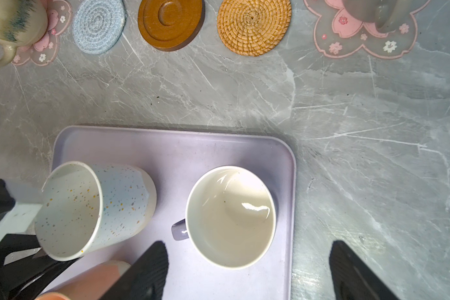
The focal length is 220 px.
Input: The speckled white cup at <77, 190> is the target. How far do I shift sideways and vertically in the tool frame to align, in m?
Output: left by 0.204 m and down by 0.097 m
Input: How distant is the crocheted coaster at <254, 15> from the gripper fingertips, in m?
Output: 0.292 m
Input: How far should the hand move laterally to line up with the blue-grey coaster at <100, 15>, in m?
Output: left by 0.243 m
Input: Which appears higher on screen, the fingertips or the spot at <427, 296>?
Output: the fingertips
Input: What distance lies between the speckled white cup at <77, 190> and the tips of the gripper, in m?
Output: 0.268 m
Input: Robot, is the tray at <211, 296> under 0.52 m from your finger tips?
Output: yes
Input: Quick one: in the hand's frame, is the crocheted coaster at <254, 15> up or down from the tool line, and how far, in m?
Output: up by 0.080 m
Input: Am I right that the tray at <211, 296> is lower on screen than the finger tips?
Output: yes
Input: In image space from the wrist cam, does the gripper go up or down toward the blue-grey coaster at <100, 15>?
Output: up
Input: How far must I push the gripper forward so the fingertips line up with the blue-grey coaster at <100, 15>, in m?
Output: 0.350 m
